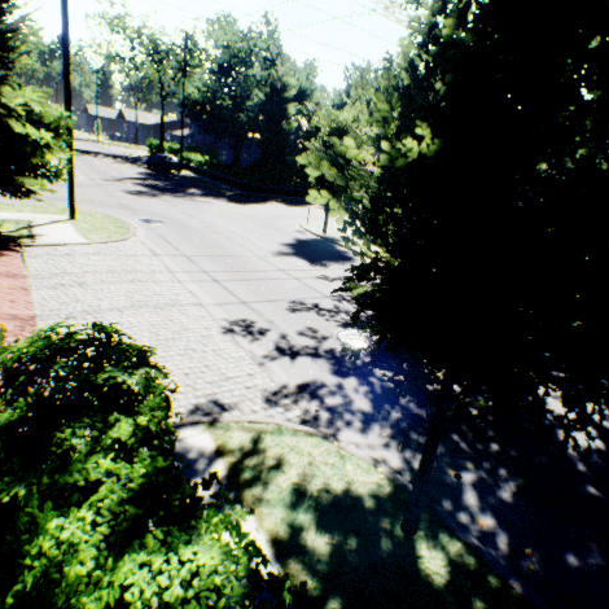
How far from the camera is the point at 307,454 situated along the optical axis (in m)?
5.69

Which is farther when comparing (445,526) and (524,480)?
(524,480)

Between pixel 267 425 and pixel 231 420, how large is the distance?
531mm

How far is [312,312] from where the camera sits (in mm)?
11045

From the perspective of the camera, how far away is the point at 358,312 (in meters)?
4.10

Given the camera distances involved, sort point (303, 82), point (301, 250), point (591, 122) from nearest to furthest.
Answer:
point (591, 122) < point (301, 250) < point (303, 82)

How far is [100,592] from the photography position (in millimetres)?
2192

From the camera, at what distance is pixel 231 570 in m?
2.47

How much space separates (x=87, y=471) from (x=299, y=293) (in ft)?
32.2

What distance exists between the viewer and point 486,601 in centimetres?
393

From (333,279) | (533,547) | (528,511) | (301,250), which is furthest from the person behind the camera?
(301,250)

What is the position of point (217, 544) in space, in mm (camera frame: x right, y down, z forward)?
(-480, 1349, 2410)

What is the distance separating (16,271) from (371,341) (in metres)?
8.90

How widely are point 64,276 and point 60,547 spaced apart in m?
9.85

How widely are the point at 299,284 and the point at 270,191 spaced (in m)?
25.9

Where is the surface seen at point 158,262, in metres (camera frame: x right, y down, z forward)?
(-4.45, -1.32, 13.38)

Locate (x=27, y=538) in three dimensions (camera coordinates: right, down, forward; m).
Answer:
(-1.53, 1.30, 2.51)

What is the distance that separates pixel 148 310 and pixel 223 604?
27.0 feet

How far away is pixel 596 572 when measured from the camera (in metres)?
4.46

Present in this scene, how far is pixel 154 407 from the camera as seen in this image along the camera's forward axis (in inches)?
140

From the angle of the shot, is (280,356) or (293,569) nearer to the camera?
(293,569)

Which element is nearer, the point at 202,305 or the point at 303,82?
the point at 202,305

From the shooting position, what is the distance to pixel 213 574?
7.37 feet
